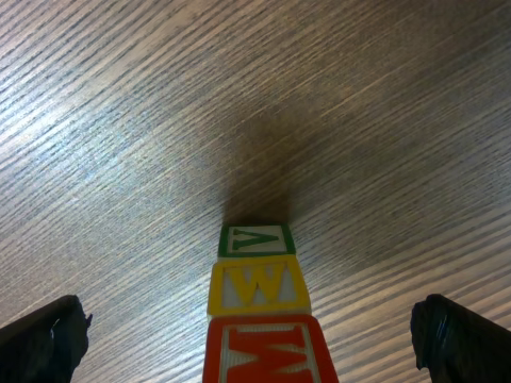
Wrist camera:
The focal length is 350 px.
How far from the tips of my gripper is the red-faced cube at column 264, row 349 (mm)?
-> 11 mm
